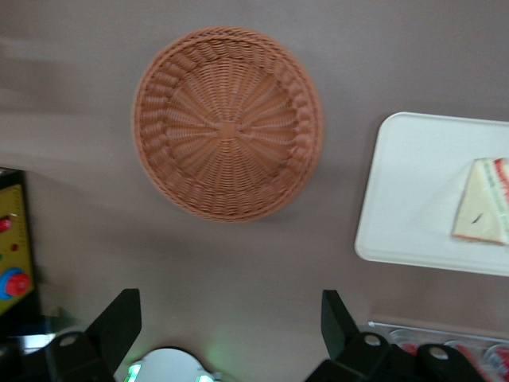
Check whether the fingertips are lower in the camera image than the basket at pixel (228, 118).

Yes.

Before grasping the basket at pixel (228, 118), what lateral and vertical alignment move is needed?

3.2 centimeters to the left, 11.8 centimeters up.

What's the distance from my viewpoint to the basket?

About 50.6 centimeters.

